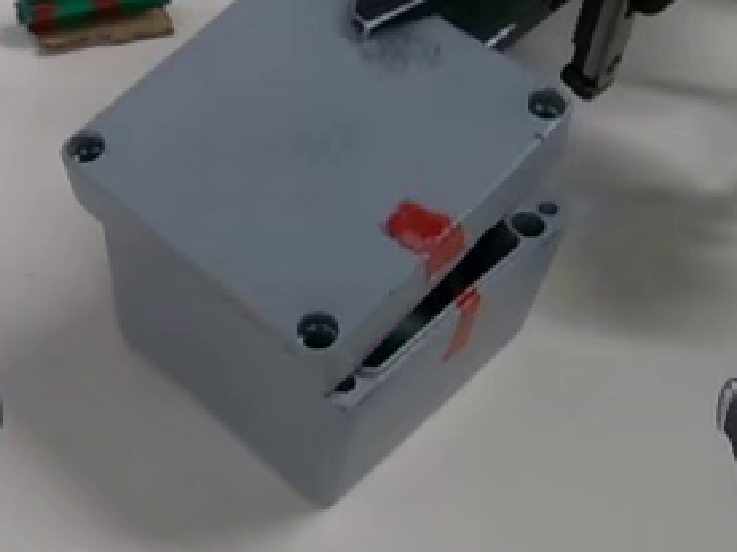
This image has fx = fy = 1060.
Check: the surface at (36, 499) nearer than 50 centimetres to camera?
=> yes
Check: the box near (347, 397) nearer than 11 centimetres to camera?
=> no
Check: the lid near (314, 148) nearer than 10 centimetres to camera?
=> no
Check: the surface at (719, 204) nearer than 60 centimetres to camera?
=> yes
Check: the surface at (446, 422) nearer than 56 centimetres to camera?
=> yes
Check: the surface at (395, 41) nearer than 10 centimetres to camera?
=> no
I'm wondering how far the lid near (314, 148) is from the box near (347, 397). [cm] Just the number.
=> 5.0
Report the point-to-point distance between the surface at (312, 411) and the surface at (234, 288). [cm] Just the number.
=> 2.9
